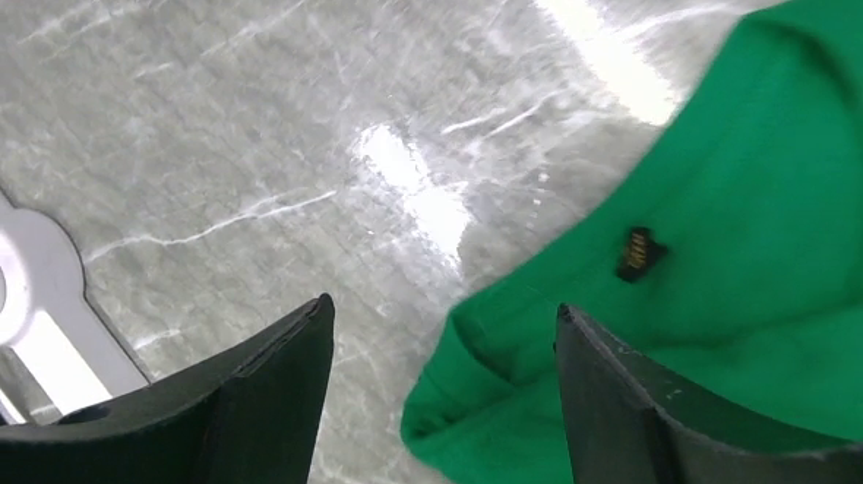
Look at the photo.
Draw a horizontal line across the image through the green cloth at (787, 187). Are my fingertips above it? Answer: no
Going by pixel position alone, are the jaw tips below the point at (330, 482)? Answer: no
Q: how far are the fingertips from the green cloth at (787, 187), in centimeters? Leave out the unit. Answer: 12
